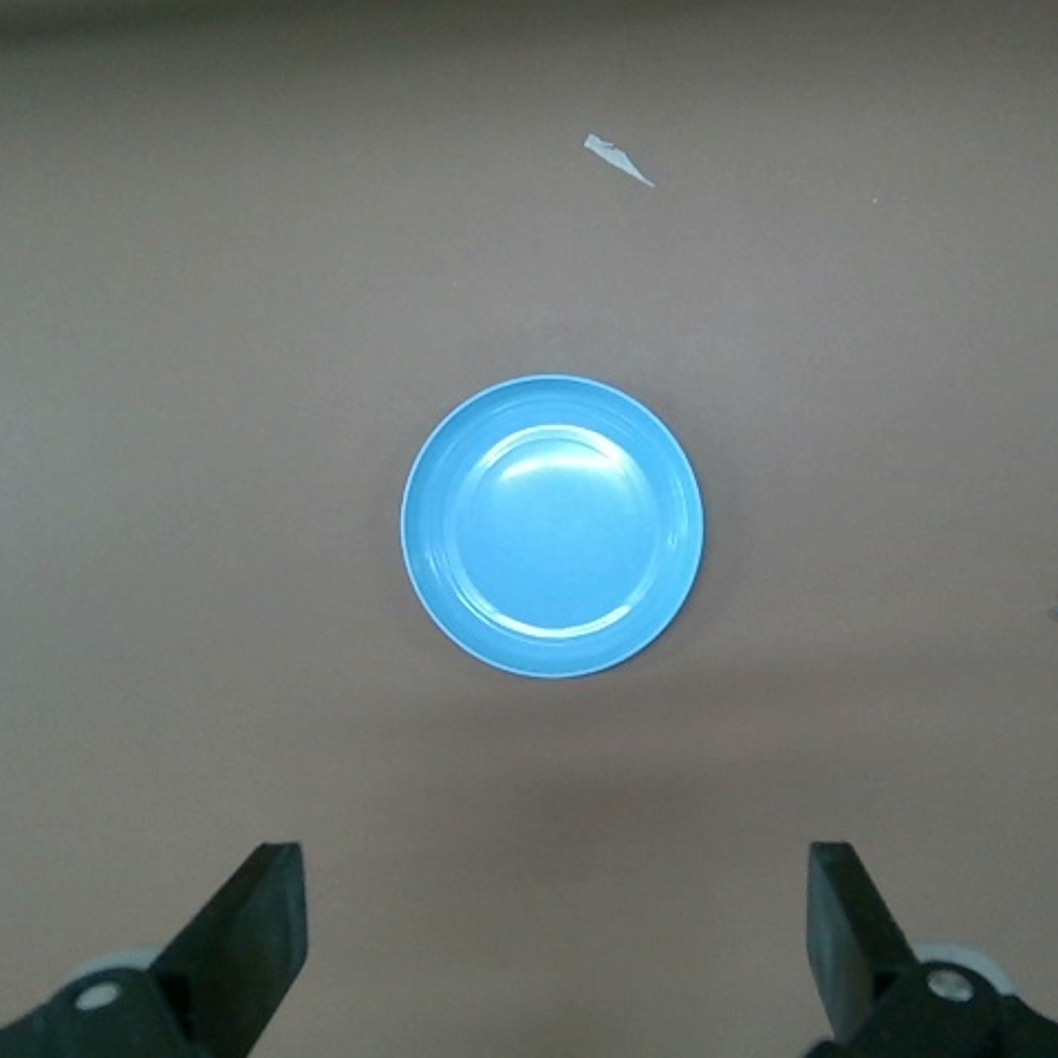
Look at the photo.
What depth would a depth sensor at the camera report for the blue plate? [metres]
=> 0.575
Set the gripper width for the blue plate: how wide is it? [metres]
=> 0.200
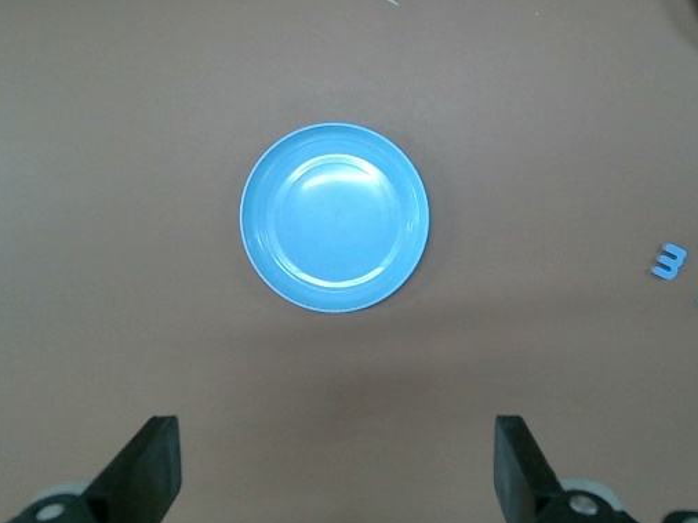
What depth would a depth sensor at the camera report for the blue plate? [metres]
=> 0.575
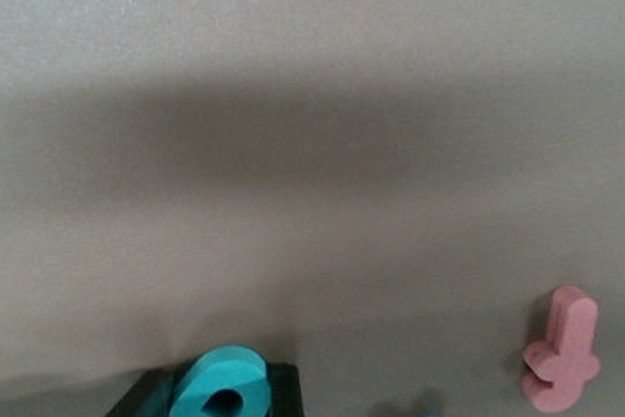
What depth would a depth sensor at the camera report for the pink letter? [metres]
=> 0.156
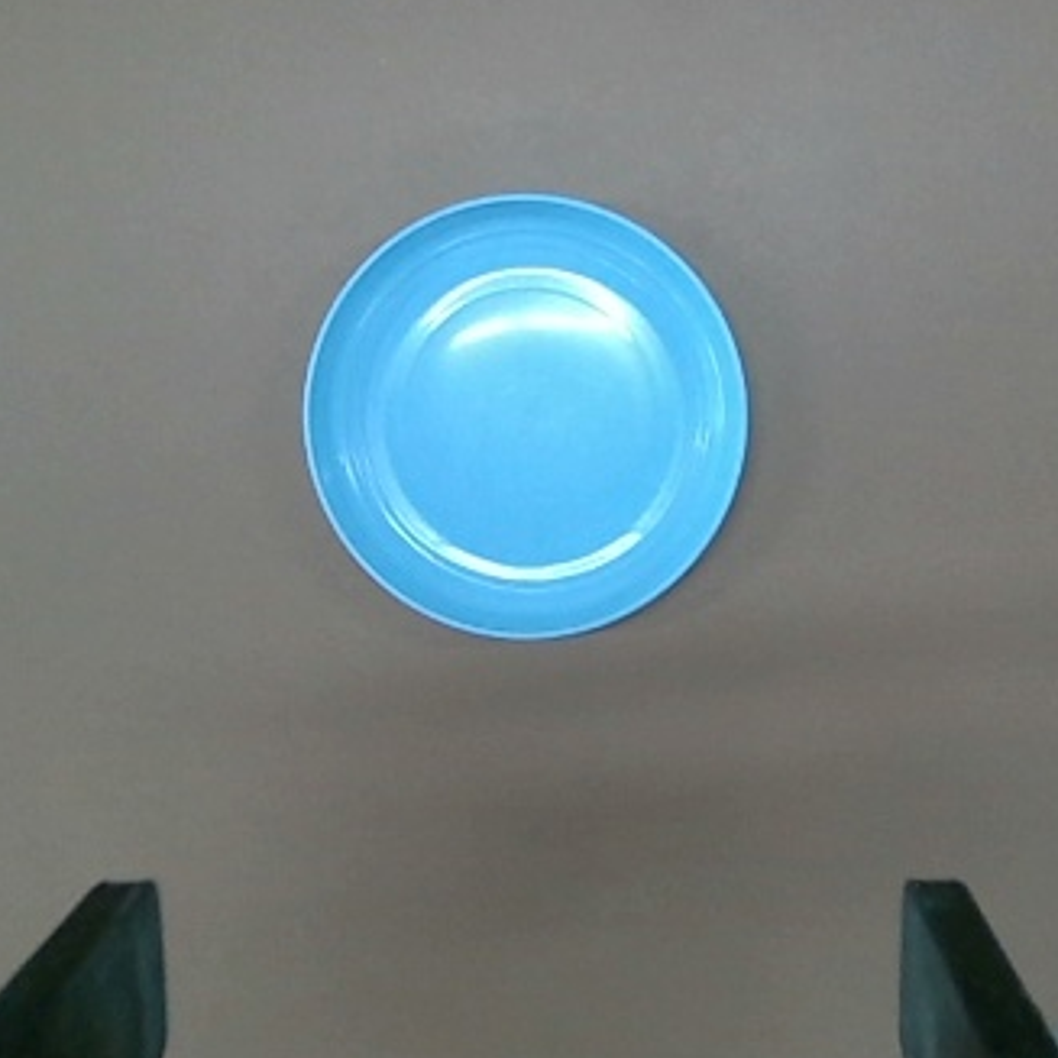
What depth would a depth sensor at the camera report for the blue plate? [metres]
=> 0.575
